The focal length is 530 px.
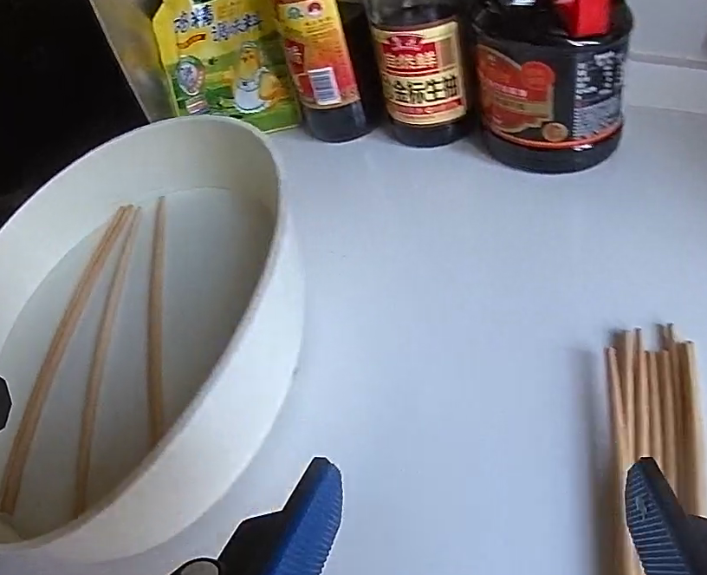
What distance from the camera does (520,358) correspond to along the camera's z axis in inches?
10.10

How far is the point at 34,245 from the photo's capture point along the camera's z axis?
14.67 inches

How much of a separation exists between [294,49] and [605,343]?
0.930ft

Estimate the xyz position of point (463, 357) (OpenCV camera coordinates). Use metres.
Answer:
(0.056, 0.036, 0.267)

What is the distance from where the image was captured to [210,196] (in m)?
0.374

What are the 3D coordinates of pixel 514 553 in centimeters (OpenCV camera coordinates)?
(6.5, 11.3, 19.9)

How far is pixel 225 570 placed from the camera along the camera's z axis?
7.9 centimetres

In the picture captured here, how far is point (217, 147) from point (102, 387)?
0.168 meters

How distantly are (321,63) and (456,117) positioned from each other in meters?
0.103

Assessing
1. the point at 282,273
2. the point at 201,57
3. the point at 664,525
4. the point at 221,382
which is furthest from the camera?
the point at 201,57

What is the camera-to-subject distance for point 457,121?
0.363 metres

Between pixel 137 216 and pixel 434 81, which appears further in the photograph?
pixel 137 216

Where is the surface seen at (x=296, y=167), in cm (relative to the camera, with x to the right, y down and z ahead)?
(-4.7, -9.3, 41.0)

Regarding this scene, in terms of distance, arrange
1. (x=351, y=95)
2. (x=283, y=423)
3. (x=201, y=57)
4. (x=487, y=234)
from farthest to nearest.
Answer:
(x=201, y=57) → (x=351, y=95) → (x=487, y=234) → (x=283, y=423)

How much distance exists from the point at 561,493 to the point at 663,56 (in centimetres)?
33.5

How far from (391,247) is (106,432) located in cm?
20.3

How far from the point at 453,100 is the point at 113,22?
0.291 m

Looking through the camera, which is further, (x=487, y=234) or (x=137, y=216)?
(x=137, y=216)

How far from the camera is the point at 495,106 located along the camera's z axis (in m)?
0.321

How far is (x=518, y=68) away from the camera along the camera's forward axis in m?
0.282

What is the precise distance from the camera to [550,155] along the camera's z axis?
32.0 cm

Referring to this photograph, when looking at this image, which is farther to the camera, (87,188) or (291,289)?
(87,188)

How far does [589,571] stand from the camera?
18.4cm
